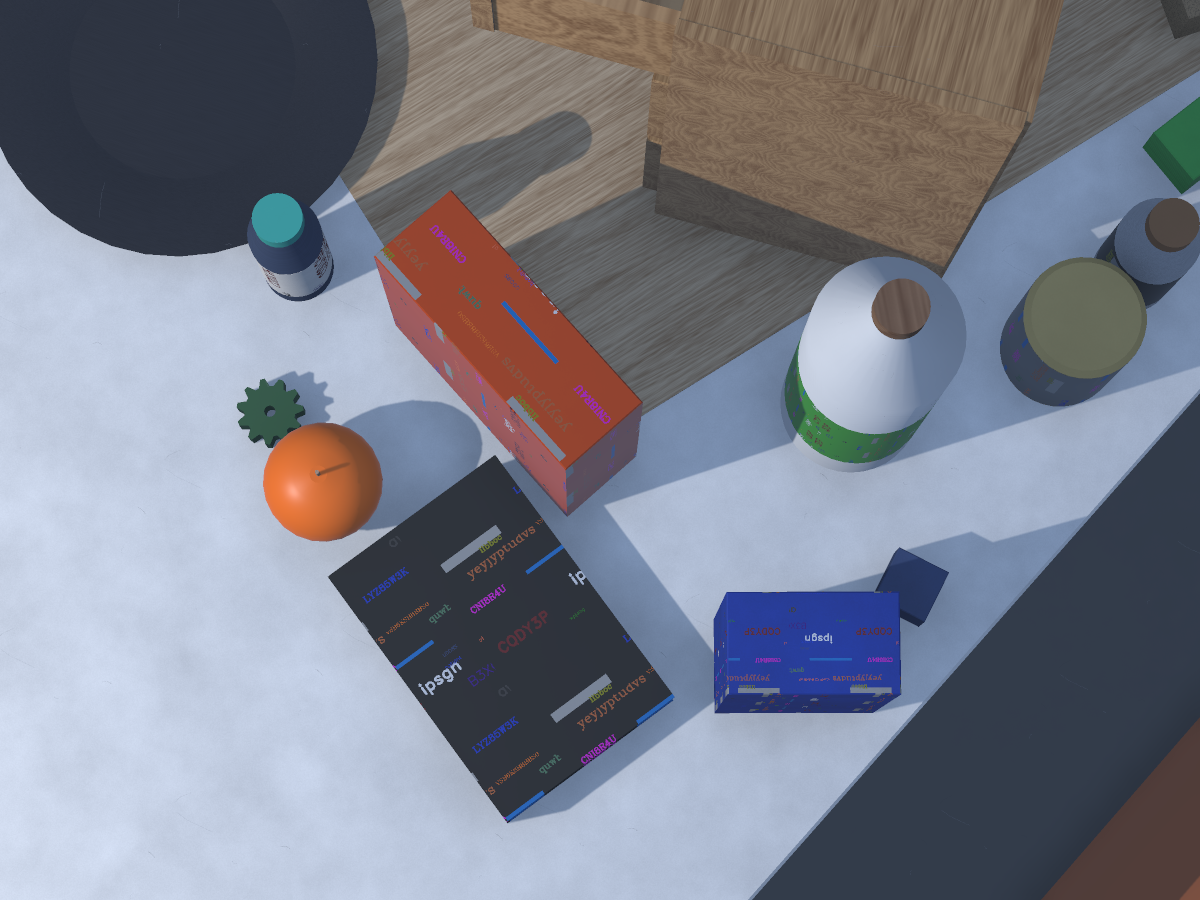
viewer distance to the cube at pixel x=912, y=584 = 184 cm
depth of the box at pixel x=510, y=353 = 168 cm
the gear at pixel x=265, y=404 distance from the cube at pixel x=912, y=584 = 42 cm
the gear at pixel x=265, y=404 depth from viewpoint = 187 cm
distance camera to point x=1181, y=253 = 178 cm
distance from the bottle at pixel x=871, y=363 to the box at pixel x=510, y=353 = 21 cm
